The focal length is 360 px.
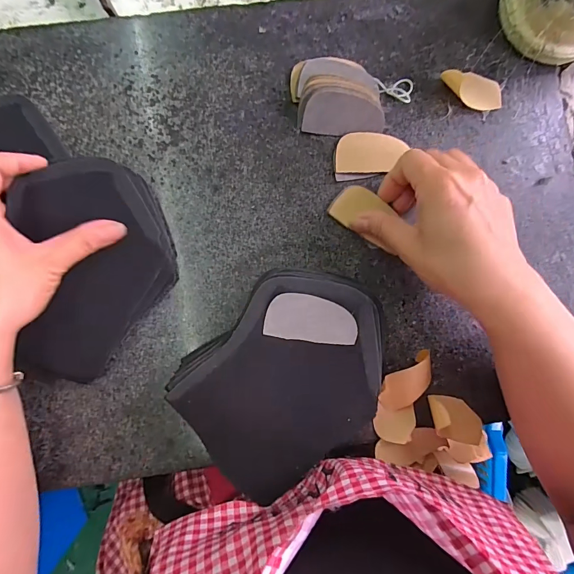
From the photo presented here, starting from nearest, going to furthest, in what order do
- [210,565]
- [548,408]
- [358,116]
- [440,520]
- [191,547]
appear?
[440,520] < [210,565] < [191,547] < [548,408] < [358,116]

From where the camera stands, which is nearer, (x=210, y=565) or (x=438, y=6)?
(x=210, y=565)

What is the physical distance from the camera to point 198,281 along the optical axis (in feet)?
1.003

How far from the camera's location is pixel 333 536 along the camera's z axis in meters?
0.198

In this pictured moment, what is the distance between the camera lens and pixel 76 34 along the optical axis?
12.25 inches

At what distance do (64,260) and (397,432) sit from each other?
297 mm

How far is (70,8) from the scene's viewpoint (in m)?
0.333

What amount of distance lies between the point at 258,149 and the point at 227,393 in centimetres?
20.5

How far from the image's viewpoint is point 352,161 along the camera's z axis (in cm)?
31.4

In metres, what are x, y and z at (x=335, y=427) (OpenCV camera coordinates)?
(0.037, 0.107, 0.276)

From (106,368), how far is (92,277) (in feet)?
0.244

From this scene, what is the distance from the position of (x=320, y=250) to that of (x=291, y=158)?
0.277 feet

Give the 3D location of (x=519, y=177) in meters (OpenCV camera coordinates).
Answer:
(0.213, -0.100, 0.331)

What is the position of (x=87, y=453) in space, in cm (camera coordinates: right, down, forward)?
(-16.0, 13.4, 29.1)

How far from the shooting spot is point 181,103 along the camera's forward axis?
31.4cm

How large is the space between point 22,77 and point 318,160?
260 mm

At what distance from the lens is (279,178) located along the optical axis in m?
0.315

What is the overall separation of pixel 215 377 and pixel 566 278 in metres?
0.324

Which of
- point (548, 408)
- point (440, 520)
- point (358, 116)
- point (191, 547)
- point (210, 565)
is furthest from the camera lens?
point (358, 116)

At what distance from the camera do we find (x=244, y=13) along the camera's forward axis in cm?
32.1

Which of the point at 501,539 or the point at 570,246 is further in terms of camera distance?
the point at 570,246

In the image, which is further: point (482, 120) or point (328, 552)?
point (482, 120)

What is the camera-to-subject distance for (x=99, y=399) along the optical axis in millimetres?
295
